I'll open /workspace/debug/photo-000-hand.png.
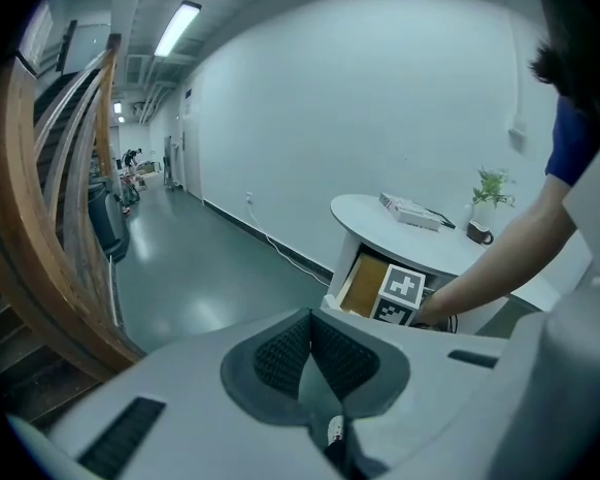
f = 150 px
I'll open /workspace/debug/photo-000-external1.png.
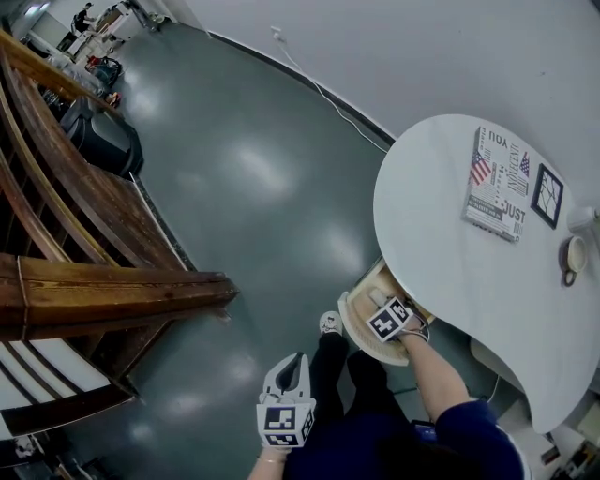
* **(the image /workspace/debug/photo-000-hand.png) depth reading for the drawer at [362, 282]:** 51.8 cm.
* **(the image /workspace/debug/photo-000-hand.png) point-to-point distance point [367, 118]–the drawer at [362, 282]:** 82.5 cm.
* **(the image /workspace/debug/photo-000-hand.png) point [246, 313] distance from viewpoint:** 91.0 cm.
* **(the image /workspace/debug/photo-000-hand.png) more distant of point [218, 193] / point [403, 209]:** Point [218, 193].
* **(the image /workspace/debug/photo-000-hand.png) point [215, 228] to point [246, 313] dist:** 116.9 cm.
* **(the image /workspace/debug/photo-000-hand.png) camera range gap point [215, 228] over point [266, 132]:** 61.5 cm.
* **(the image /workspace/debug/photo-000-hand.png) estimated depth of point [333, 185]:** 93.2 cm.
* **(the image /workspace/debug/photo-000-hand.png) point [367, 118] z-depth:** 65.6 cm.
